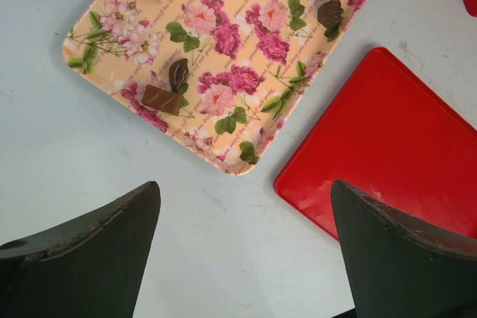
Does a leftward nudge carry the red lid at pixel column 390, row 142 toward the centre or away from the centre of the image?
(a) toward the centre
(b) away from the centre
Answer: (a)
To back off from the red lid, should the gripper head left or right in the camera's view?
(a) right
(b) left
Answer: (b)
